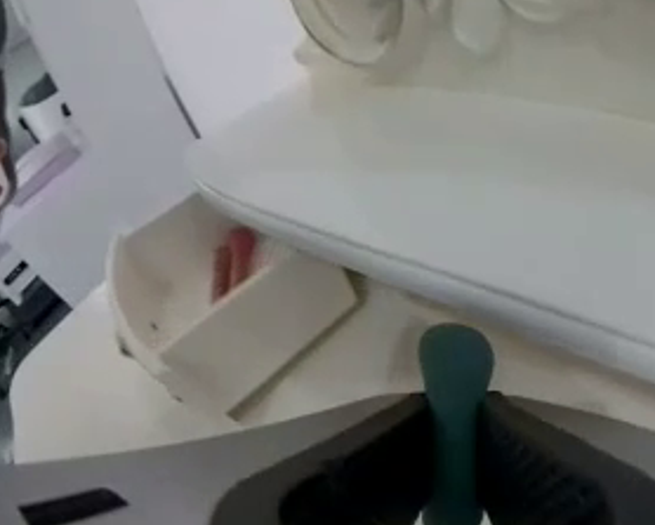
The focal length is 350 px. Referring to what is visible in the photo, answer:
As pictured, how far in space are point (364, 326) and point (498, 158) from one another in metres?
0.132

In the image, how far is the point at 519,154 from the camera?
5.17 inches

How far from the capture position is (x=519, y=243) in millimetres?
100

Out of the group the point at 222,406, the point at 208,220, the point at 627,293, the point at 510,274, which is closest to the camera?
the point at 627,293

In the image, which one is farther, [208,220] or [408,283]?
[208,220]

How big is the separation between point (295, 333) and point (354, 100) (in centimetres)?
16.1

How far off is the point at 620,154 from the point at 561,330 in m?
0.089

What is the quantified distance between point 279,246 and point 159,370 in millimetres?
82

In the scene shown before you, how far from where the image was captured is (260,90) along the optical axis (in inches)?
21.98

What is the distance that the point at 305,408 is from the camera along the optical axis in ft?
0.668

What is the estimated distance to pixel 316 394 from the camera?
0.207 m

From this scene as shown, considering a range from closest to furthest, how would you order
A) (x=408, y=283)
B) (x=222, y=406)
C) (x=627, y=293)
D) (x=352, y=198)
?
(x=627, y=293), (x=408, y=283), (x=352, y=198), (x=222, y=406)

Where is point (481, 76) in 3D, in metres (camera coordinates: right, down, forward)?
(0.083, -0.107, 0.172)

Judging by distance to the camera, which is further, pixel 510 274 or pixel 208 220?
pixel 208 220

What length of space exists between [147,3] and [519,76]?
0.976m

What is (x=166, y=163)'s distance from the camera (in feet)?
3.557

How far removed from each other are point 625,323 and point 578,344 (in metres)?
0.014

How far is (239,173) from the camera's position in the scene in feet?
0.704

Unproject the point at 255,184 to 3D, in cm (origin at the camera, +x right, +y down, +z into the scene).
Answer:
(-3.9, -4.1, 19.5)

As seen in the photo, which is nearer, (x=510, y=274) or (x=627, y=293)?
(x=627, y=293)

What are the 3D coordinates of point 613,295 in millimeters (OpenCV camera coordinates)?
(75, 11, 75)

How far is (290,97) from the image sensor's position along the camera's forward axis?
299 mm

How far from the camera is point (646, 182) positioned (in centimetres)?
9.2
